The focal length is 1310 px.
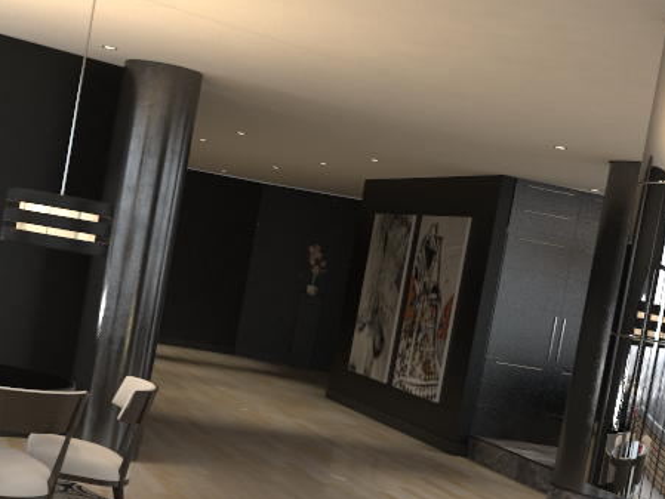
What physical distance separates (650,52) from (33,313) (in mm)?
4880

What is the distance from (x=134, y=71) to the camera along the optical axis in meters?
8.90

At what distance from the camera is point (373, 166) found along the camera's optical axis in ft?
46.6

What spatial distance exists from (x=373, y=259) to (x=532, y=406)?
3221 mm

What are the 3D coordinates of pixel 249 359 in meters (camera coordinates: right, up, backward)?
(-1.29, -1.70, -20.15)

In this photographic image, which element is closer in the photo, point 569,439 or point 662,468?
point 662,468

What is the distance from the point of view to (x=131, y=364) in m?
8.86

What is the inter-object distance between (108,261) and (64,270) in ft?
1.77

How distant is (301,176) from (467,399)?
5878 millimetres

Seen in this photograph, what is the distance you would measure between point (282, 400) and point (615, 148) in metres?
6.46

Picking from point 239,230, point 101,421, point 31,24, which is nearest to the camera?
point 31,24

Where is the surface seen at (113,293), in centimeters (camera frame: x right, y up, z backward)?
(-149, -30, -882)

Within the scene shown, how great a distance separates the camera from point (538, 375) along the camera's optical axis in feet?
42.2

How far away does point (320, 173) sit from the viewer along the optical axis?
16.6m

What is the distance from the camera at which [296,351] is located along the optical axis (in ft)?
66.1

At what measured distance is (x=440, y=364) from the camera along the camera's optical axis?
1314 cm

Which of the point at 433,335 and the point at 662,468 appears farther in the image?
the point at 433,335

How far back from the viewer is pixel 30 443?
6.48 meters

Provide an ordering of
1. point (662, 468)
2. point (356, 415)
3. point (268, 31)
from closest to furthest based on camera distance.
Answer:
point (662, 468) < point (268, 31) < point (356, 415)

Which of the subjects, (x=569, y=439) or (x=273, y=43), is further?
(x=569, y=439)

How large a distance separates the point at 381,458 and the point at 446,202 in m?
3.35

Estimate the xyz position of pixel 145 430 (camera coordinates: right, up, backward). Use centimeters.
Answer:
(-153, -148, -1059)

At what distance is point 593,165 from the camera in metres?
10.7
